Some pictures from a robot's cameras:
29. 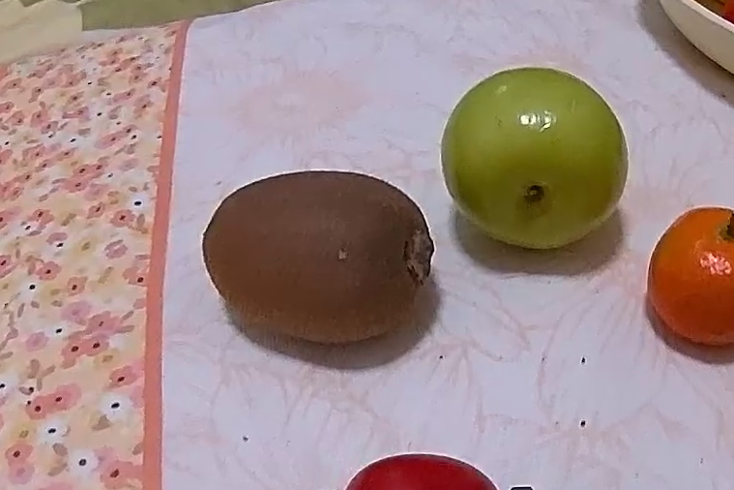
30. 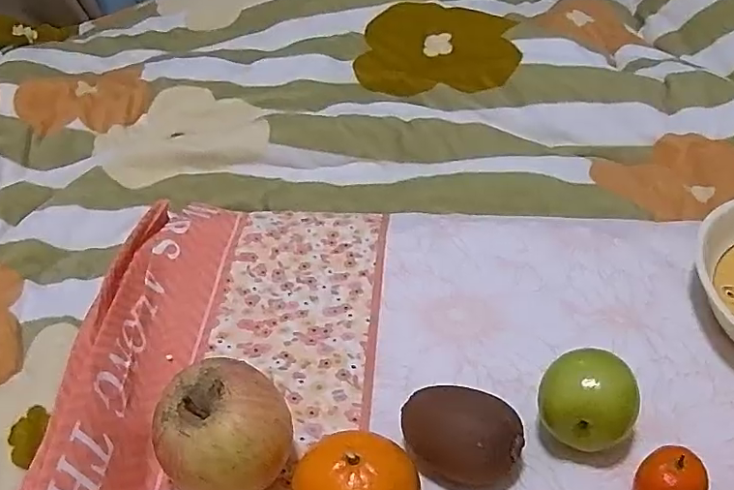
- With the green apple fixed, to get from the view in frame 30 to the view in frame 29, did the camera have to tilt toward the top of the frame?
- No
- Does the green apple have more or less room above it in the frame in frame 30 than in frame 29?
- More
